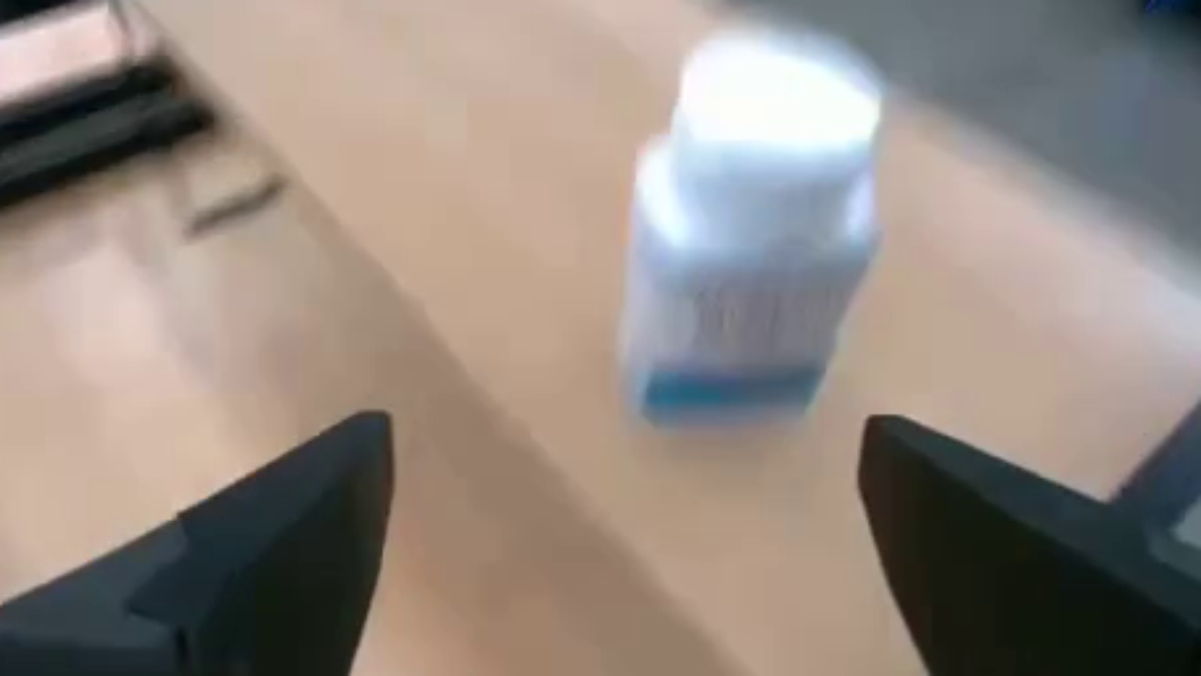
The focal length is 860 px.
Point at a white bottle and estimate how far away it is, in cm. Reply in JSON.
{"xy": [753, 186], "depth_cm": 16.7}
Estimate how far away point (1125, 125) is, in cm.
197.2
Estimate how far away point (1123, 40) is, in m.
2.229
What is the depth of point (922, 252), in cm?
25.7
